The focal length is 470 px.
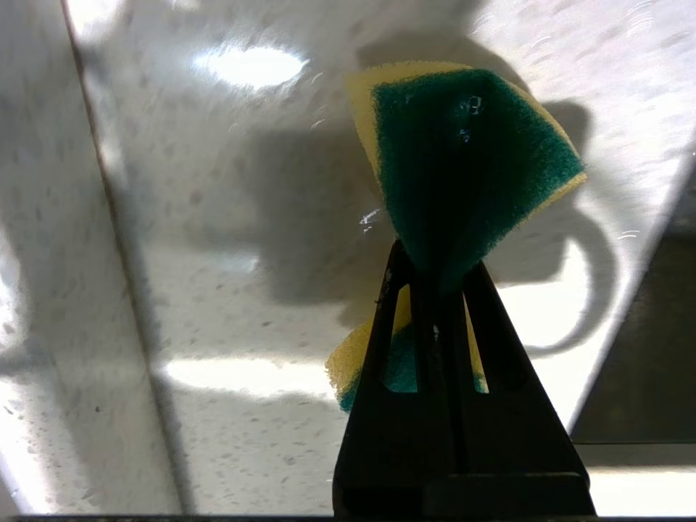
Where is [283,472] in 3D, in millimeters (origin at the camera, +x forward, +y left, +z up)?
(194, 26, -87)

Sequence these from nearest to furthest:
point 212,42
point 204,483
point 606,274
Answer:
1. point 212,42
2. point 606,274
3. point 204,483

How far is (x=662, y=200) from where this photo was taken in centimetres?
13.3

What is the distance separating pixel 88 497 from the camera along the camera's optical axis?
5.17 inches

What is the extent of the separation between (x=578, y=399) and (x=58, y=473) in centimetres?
16.9

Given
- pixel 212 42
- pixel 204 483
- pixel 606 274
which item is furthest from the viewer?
pixel 204 483

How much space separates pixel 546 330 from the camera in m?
0.158

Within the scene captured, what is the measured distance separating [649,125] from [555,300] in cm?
6.0

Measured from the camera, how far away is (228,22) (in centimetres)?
11.1

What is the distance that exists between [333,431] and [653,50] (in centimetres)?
16.1

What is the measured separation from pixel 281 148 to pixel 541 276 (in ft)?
0.293

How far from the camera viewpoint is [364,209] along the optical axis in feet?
0.445

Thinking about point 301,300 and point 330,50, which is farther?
point 301,300

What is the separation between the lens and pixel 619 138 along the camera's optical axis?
12.4cm

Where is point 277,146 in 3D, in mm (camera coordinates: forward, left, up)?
(126, 18, 30)

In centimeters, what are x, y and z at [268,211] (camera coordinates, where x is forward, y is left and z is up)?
(13.5, 2.2, 1.4)

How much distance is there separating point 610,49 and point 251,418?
6.46 inches

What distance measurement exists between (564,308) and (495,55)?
0.086m

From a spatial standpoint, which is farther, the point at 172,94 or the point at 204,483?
the point at 204,483

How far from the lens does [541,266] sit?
14.6cm

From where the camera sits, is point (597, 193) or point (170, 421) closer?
point (597, 193)

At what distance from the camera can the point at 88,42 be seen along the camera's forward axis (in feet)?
0.373

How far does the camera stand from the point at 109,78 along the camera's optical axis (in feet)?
0.386
